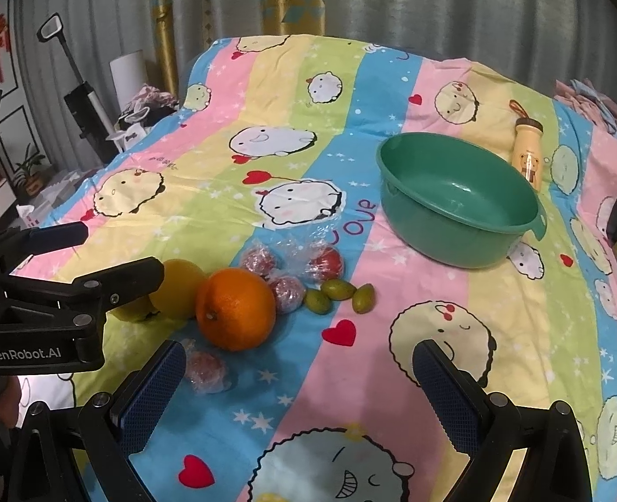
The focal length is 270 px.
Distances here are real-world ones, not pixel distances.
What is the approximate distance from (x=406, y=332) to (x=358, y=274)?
0.244 feet

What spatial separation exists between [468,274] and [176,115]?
68.7 centimetres

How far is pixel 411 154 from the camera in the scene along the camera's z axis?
339 millimetres

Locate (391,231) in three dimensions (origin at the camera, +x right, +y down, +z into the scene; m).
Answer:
(0.097, -0.023, 0.305)

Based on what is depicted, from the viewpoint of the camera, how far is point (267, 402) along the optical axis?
6.71 inches

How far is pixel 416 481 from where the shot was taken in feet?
0.40

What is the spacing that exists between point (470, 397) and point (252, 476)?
0.15 meters

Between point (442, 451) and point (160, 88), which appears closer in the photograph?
point (442, 451)

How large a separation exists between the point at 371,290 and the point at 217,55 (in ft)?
2.24

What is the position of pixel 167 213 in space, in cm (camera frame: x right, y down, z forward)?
(-19.1, -5.3, 33.1)

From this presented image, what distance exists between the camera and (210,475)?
127mm

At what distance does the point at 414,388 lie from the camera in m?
0.17

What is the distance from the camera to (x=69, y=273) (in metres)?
0.26

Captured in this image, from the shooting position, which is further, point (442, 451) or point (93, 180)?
point (93, 180)

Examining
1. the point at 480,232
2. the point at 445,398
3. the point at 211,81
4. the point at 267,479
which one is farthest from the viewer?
the point at 211,81

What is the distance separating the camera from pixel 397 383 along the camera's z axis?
179 millimetres

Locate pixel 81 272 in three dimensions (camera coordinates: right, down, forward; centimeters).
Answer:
(-29.5, 2.5, 25.9)

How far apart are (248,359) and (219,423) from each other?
0.06 m

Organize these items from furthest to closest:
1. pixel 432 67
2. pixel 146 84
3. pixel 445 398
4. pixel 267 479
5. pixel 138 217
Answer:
1. pixel 146 84
2. pixel 432 67
3. pixel 138 217
4. pixel 267 479
5. pixel 445 398

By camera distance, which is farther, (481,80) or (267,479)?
(481,80)

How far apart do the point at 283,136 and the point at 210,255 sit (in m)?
0.31

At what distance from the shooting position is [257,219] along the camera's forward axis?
317 millimetres

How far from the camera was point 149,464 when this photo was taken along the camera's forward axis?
0.411 ft
